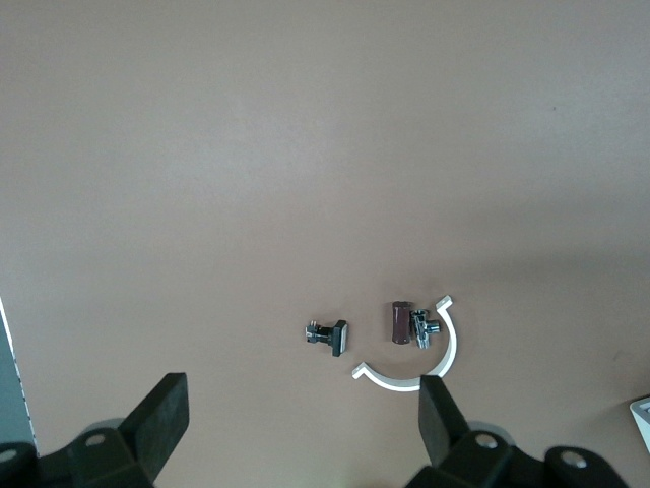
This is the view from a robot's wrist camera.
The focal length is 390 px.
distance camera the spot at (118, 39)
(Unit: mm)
I'd estimate 603 millimetres.
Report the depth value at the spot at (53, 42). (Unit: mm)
Close to 616 millimetres.
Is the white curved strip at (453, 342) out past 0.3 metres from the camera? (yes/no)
yes
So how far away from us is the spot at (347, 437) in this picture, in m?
It's roughly 0.679 metres from the lens.
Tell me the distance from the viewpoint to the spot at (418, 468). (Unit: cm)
About 67.2 centimetres from the camera.
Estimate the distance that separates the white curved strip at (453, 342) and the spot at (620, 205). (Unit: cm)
Approximately 30.8 centimetres.
